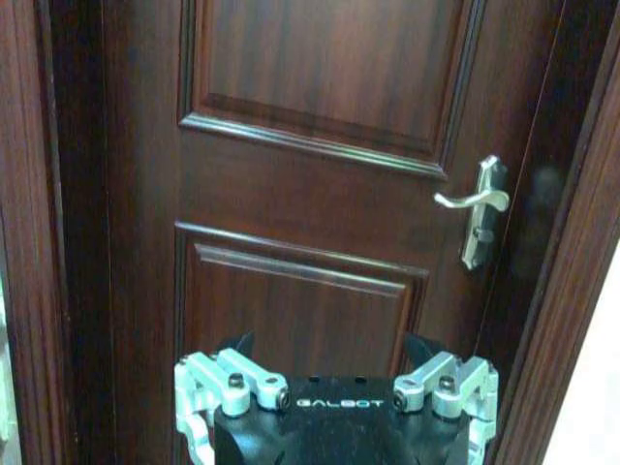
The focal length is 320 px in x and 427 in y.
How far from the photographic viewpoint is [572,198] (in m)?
0.42

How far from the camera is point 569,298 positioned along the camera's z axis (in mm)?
442

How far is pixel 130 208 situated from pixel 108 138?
0.09 meters

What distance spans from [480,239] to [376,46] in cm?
29.7

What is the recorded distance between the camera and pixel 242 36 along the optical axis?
1.561 feet

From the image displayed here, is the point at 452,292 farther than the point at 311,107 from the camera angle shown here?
Yes

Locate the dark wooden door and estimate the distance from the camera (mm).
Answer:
[320,174], 528 mm

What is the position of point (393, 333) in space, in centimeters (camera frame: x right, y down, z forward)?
(15.4, 13.8, 59.7)

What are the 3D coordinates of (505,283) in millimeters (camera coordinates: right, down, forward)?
(324, 59, 526)

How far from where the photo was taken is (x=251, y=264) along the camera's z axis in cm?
56.6

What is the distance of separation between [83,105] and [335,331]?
0.49m

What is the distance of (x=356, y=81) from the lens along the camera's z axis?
19.40 inches

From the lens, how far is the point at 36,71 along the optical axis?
0.38 meters

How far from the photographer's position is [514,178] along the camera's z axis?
521mm

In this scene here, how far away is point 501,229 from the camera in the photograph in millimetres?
536

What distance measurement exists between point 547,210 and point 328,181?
0.33m

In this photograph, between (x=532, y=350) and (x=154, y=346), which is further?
(x=154, y=346)

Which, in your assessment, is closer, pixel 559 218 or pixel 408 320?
pixel 559 218
